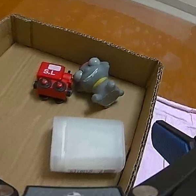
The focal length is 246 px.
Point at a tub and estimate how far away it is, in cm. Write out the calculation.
Position in the image: (87, 145)
Opposite edges: (50, 144), (125, 147)
Apparent size = sqrt((125 - 50)^2 + (147 - 144)^2) = 75 px
Real size ≈ 8.3 cm
Distance = focal length * real size / apparent size = 246 * 8.3 / 75 = 27.2 cm
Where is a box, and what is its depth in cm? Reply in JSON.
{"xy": [152, 98], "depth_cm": 29.9}
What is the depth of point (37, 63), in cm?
39.6
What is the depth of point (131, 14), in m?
0.537
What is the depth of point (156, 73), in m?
0.328
